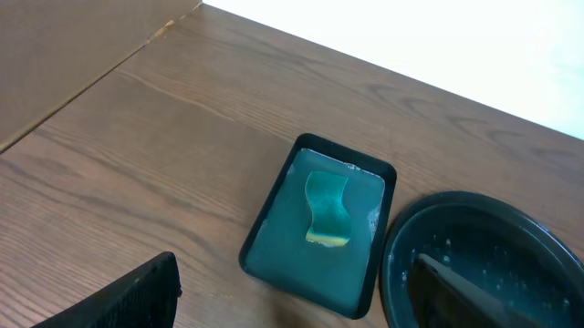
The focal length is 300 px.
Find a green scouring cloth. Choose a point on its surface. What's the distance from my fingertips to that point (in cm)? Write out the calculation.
Where the fingertips would meet: pixel (292, 268), depth ≈ 9.5 cm
Green scouring cloth: pixel (329, 230), depth ≈ 44.8 cm
Ahead = object depth - fingertip depth = 44.8 - 9.5 = 35.3 cm
Right of the fingertips ≈ 5.4 cm
Down from the fingertips ≈ 6.8 cm
Distance = sqrt(ahead^2 + right^2 + down^2) = sqrt(35.3^2 + 5.4^2 + 6.8^2) = 36.4 cm
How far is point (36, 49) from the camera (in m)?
0.481
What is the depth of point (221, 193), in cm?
49.2
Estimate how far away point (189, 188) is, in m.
0.490
